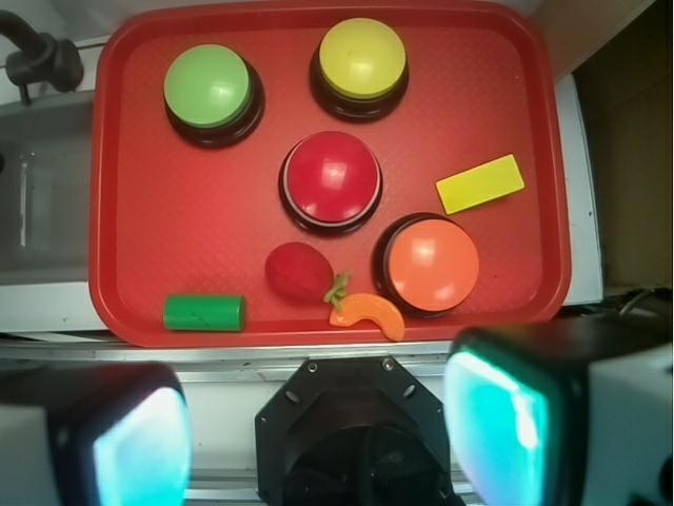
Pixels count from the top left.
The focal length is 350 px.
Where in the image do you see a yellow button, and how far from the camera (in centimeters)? <362, 58>, 27 cm
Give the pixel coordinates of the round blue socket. I can't tell, because I don't see any round blue socket.
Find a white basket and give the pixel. No white basket in view, so I can't say.
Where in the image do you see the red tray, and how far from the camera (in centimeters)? <211, 264>, 29 cm
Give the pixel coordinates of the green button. <207, 86>
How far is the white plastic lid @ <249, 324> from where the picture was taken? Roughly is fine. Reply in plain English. This photo doesn't show any white plastic lid.
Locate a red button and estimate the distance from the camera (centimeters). <331, 179>, 26 cm
